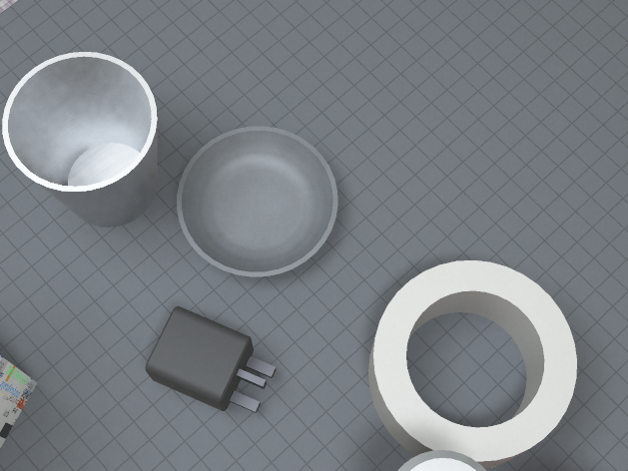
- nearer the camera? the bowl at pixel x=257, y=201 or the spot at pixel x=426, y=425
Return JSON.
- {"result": "spot at pixel x=426, y=425"}
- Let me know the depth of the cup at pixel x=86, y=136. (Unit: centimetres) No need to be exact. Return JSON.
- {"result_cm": 63}
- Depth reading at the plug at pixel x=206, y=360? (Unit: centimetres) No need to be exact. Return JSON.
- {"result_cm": 57}
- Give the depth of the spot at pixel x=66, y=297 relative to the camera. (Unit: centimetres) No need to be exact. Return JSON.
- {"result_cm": 62}
